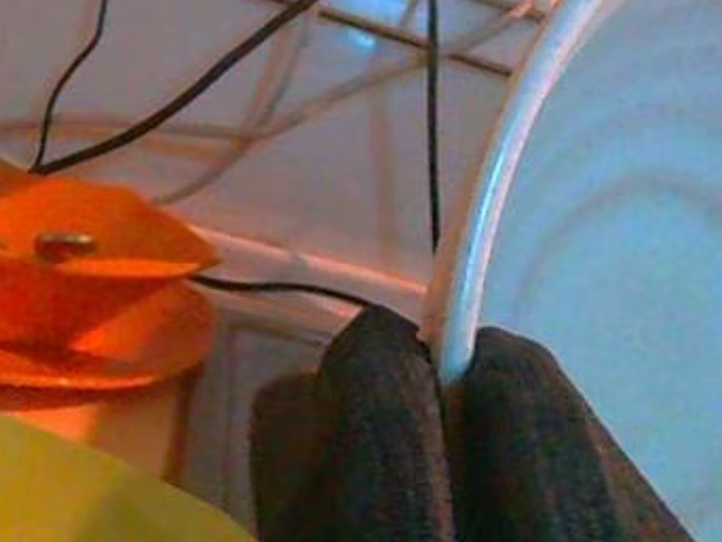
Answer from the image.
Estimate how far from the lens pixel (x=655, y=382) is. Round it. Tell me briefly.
The camera sees pixel (x=655, y=382) at a depth of 0.15 m.
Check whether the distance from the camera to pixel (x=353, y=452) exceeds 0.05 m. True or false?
True
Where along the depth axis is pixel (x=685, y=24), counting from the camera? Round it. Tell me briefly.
The camera is separated from pixel (x=685, y=24) by 0.13 m.
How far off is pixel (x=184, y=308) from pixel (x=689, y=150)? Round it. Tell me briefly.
A straight line from pixel (x=689, y=150) to pixel (x=184, y=308) would be 0.36 m long.
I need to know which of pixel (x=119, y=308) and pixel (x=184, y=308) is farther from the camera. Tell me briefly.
As for pixel (x=119, y=308) and pixel (x=184, y=308), the farther away is pixel (x=184, y=308).
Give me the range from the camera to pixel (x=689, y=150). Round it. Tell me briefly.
Pixel (x=689, y=150) appears at a camera distance of 0.15 m.
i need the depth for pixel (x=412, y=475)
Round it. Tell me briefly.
Along the camera's viewing axis, pixel (x=412, y=475) is 0.07 m out.
